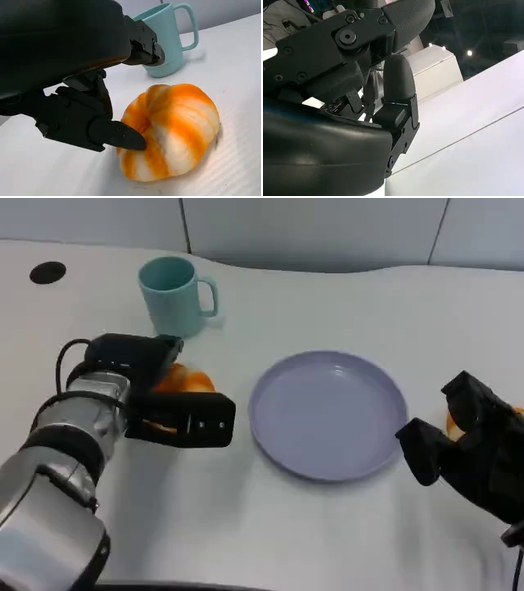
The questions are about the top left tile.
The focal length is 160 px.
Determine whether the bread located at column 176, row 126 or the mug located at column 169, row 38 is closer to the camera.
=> The bread, I think.
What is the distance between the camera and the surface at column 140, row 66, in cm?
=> That's 35.6 centimeters.
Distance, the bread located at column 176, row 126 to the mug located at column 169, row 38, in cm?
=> My estimate is 16.2 centimeters.
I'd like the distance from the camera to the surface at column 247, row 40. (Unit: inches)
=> Around 10.3 inches.
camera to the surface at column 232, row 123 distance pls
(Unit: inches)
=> The camera is 6.0 inches from the surface at column 232, row 123.
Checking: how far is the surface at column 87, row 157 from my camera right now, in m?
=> The camera is 0.198 meters from the surface at column 87, row 157.
